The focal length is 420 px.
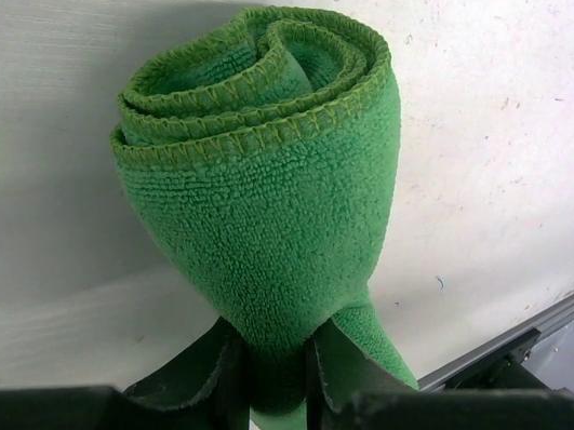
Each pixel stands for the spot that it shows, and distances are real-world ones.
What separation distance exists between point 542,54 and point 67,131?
0.237 m

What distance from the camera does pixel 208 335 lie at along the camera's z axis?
10.1cm

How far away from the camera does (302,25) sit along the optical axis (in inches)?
4.18

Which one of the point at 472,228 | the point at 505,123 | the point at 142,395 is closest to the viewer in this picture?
the point at 142,395

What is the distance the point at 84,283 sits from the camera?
144mm

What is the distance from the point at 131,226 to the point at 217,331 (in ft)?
0.189

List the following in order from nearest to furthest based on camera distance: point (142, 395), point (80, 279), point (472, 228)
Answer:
point (142, 395), point (80, 279), point (472, 228)

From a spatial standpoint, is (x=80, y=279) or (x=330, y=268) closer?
(x=330, y=268)

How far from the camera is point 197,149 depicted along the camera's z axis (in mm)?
79

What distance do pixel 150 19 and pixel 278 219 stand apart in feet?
0.227

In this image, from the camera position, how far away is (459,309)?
1.174 feet

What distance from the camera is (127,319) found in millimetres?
162

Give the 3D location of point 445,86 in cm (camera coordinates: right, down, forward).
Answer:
(7.4, -6.0, 19.5)

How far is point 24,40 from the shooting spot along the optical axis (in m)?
0.102

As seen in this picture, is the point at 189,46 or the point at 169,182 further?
the point at 189,46

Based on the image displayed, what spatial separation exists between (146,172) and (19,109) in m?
0.051

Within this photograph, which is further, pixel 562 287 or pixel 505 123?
pixel 562 287

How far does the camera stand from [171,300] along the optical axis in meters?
0.170

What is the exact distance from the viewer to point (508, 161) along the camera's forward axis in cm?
26.8

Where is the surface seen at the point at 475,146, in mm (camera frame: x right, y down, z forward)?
(107, -39, 235)

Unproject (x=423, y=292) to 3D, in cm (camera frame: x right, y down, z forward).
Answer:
(9.8, 5.6, 29.8)

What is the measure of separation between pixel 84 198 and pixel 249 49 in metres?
0.067

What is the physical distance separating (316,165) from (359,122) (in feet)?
0.042
